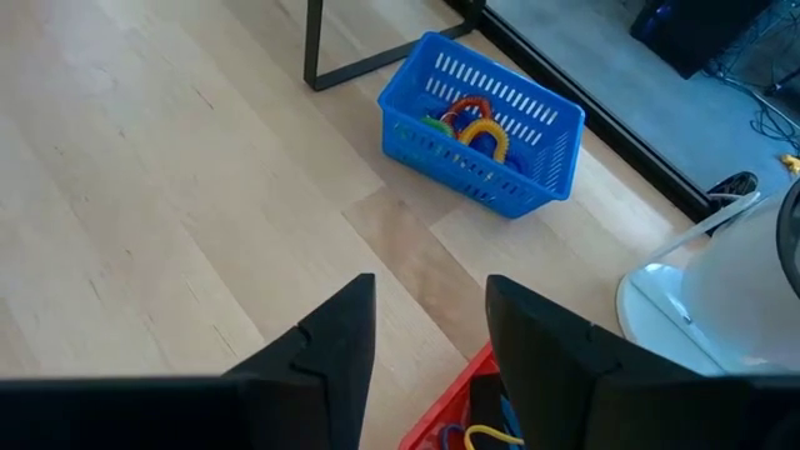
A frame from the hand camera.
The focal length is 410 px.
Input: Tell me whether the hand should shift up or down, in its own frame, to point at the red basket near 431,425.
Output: down
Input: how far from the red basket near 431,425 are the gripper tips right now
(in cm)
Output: 12.9
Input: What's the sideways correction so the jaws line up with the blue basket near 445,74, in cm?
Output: right: 3.1
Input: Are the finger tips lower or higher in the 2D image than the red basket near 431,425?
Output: higher
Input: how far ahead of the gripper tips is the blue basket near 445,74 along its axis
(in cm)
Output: 29.3
